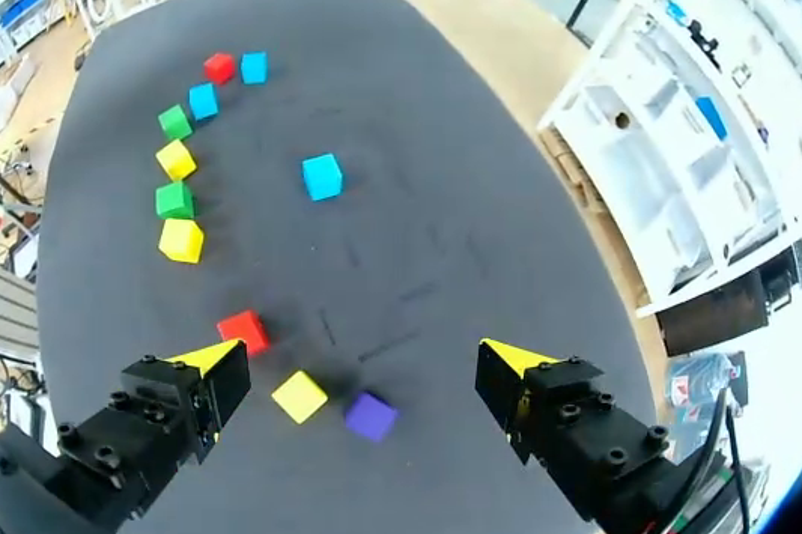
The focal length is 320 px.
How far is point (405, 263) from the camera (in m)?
0.29
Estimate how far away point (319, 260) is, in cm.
28.5
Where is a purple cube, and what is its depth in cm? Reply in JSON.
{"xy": [372, 412], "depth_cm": 20.9}
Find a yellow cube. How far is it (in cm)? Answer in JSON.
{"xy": [300, 396], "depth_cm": 20.8}
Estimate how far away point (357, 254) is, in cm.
29.3
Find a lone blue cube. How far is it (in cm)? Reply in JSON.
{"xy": [321, 176], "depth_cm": 28.8}
